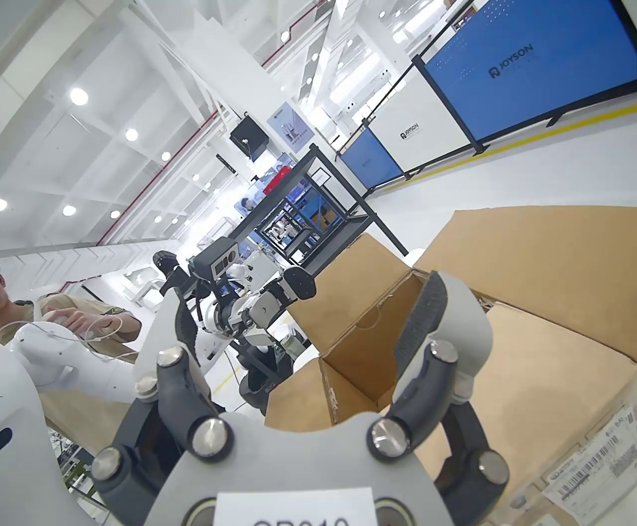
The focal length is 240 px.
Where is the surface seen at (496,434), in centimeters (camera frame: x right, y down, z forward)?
(13.0, 12.7, 16.5)

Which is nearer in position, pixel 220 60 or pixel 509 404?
pixel 509 404

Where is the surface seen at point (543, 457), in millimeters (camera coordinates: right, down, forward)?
(141, 124, 136)

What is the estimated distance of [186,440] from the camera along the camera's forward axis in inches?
2.41

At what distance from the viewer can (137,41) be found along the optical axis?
9.830 feet

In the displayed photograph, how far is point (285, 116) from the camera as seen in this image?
2937 millimetres

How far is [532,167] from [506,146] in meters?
0.685

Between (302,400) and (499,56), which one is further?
(499,56)

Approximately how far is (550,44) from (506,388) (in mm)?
2496

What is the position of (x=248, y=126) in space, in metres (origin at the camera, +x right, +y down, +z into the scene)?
(-0.836, -1.606, 2.915)

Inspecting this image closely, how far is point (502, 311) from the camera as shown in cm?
23.3

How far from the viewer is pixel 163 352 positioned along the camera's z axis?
3.17 inches

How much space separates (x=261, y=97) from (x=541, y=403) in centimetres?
360.2

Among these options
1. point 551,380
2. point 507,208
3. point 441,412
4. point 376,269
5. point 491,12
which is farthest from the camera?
point 491,12

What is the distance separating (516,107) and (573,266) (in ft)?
8.822

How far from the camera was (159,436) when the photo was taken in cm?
7.5

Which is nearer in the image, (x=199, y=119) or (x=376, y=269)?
(x=376, y=269)

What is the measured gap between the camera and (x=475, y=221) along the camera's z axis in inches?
13.85

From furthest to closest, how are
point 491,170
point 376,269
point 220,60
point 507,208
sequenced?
1. point 220,60
2. point 491,170
3. point 376,269
4. point 507,208

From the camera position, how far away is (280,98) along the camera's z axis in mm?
2955

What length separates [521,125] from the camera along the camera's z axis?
2.069 m

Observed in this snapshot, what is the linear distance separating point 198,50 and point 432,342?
163.90 inches

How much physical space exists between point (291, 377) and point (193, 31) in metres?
4.214
